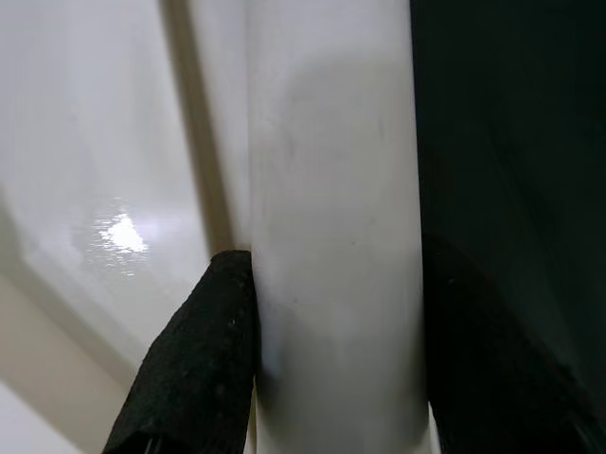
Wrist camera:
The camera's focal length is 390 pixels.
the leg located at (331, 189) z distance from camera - 3 inches
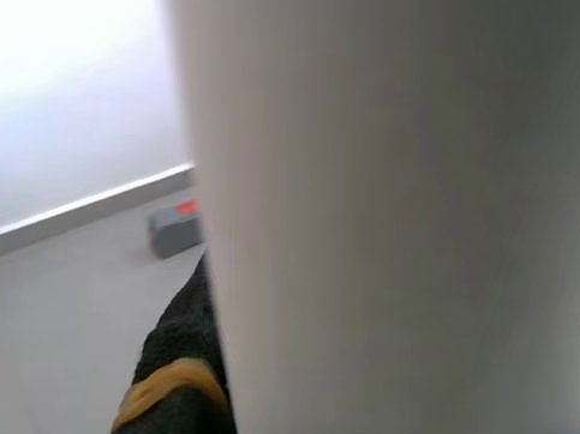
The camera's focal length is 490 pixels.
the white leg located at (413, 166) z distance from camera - 2 inches
